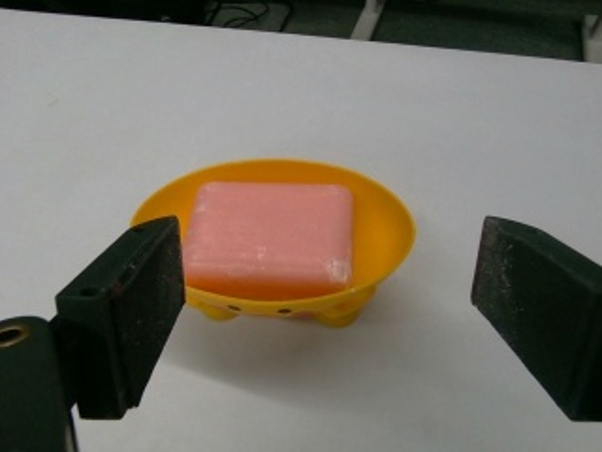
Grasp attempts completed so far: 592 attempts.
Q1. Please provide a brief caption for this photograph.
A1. Pink soap in a yellow dish

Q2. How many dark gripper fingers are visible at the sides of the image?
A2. Two gripper fingers

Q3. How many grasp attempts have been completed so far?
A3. A total of 592 grasp attempts have been completed so far.

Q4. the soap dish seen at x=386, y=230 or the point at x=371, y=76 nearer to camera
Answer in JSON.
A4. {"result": "soap dish seen at x=386, y=230"}

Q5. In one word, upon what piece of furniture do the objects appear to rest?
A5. Table

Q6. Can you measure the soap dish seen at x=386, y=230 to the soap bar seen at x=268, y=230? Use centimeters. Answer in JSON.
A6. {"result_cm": 5.6}

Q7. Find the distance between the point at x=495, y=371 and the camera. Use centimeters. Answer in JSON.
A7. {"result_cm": 19.5}

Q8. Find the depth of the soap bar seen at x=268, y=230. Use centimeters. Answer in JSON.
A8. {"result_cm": 18.1}

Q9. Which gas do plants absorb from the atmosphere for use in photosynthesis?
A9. Plants absorb carbon dioxide from the atmosphere for use in photosynthesis.

